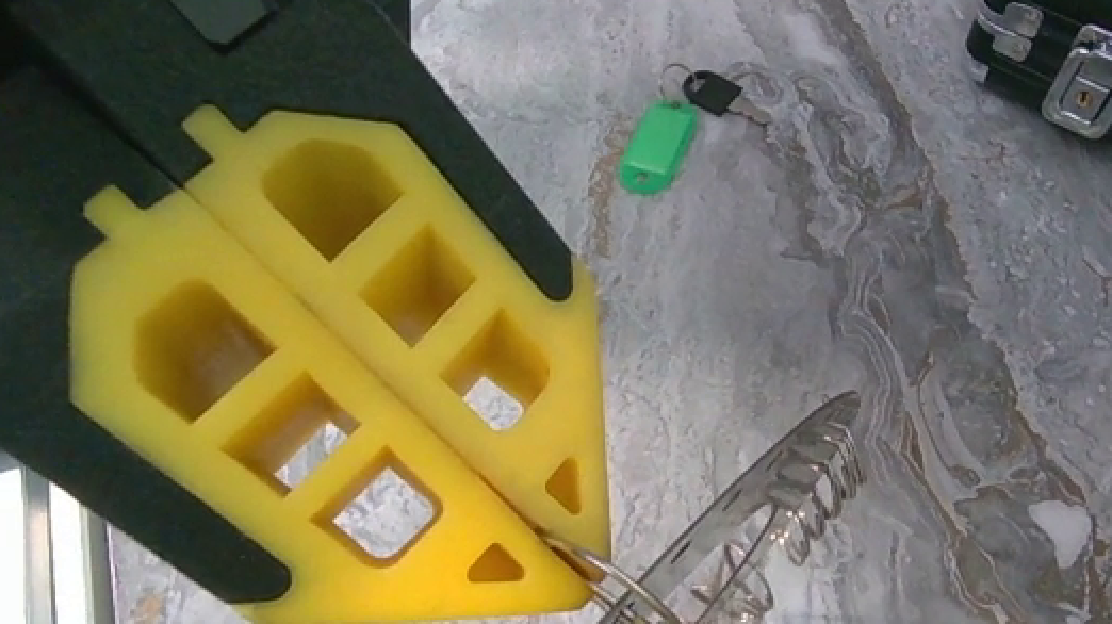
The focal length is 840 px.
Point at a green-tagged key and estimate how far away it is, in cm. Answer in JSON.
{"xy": [659, 143], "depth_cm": 33.3}
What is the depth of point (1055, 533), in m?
0.264
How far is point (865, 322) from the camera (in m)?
0.299
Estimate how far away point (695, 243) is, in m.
0.316
